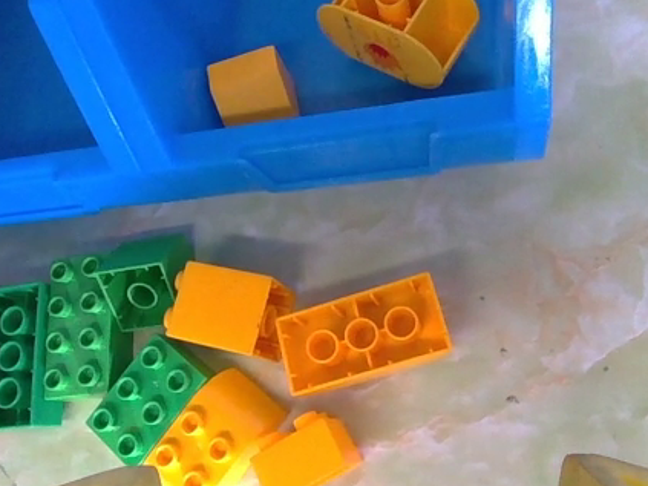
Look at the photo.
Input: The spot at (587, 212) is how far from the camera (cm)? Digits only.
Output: 24.2
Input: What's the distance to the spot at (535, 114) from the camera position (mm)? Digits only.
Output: 198
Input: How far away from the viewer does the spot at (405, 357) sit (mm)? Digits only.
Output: 226
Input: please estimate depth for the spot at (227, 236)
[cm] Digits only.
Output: 28.2
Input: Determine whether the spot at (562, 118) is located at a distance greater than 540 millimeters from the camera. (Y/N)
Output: N
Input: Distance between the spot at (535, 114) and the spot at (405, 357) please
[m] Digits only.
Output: 0.100
